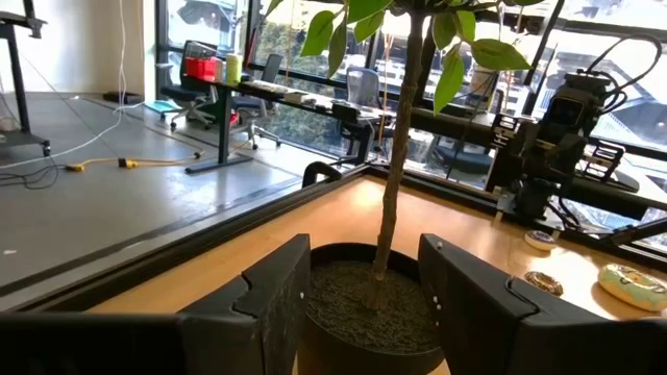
Along the camera's viewing axis, the point at (161, 203) is 2.37 m out.
The distance from the camera to the point at (150, 107) is 3.85 m.
Of the point at (80, 34) and the point at (624, 19), nearest the camera position is the point at (624, 19).
The camera sees the point at (359, 68) at a depth of 3.35 m.
The vector from the point at (359, 68) to the point at (92, 151) has a length of 2.59 m.
The estimated depth of the point at (92, 151) from the camera is 3.00 m.
The actual distance between the point at (80, 34) and the point at (624, 19) is close to 5.94 m.
